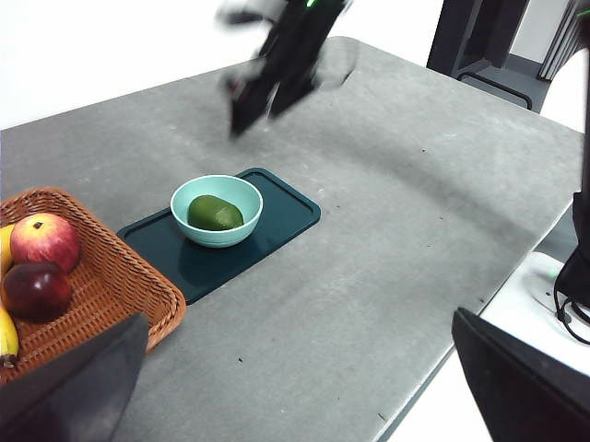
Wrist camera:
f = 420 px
### Distance from the end of the fingers to the basket near (115, 285), please.
Options: 17.1 inches | 24.9 inches
17.1 inches

### Distance from the end of the fingers to the banana near (9, 338), please.
Options: 122.1 inches | 32.0 inches | 62.5 inches | 16.4 inches
16.4 inches

